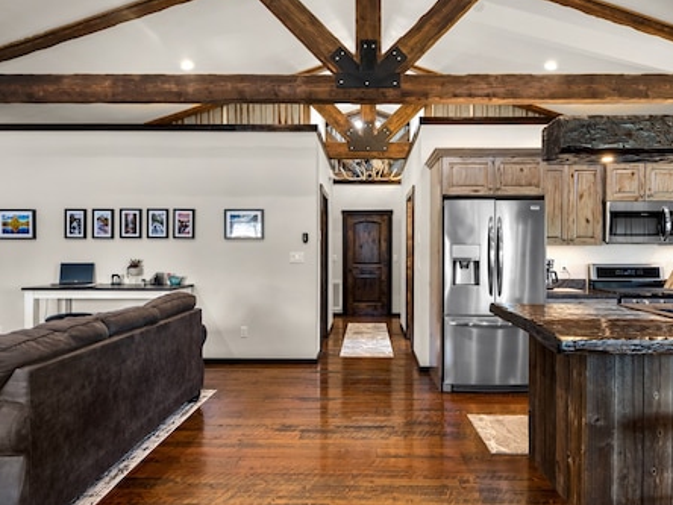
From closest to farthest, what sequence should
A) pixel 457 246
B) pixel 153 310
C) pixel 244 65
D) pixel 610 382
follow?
1. pixel 610 382
2. pixel 153 310
3. pixel 457 246
4. pixel 244 65

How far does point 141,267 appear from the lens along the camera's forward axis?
5605 mm

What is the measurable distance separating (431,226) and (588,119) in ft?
8.90

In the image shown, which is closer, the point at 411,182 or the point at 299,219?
the point at 299,219

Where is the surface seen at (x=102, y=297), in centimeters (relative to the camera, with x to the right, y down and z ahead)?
(-239, 47, 500)

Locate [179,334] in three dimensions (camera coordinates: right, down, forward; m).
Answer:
(-1.19, 0.63, 3.68)

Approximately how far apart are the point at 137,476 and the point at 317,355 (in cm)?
293

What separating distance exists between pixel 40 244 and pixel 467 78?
16.5ft

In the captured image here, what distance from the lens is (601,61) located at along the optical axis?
14.5ft

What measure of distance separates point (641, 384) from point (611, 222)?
3000 millimetres

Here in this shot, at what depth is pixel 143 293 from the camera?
5030mm

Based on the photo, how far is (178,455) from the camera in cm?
305

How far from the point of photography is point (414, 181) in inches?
244

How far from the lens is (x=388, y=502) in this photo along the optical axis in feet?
7.97

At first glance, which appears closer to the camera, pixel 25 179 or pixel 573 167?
pixel 573 167

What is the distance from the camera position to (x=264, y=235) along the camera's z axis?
559 centimetres

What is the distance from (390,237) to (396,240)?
16 cm

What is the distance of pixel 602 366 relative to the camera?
7.36 ft

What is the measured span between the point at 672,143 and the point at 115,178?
17.8 feet

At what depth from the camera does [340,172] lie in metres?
9.42

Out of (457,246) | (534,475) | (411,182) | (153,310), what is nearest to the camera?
(534,475)

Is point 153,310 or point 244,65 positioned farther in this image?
point 244,65

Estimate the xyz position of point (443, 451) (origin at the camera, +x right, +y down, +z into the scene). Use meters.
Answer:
(0.70, 1.30, 3.04)
